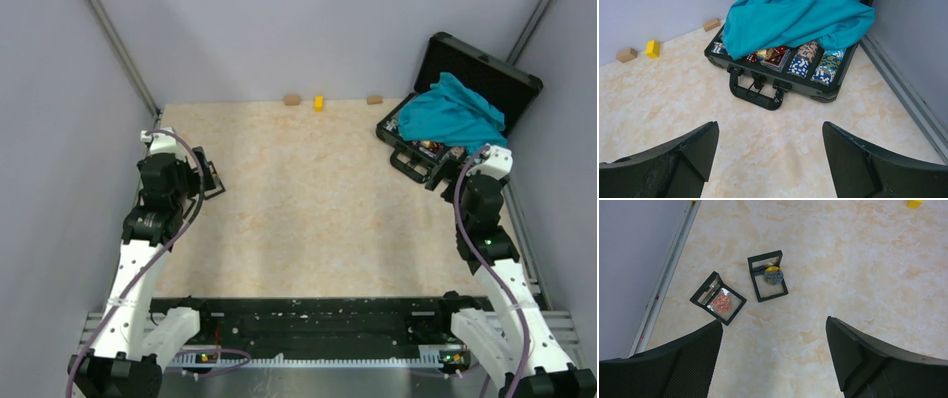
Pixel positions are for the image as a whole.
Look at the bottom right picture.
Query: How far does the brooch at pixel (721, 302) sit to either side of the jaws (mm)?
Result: Left: 117mm.
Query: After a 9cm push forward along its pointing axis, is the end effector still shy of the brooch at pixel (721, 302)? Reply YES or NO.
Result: YES.
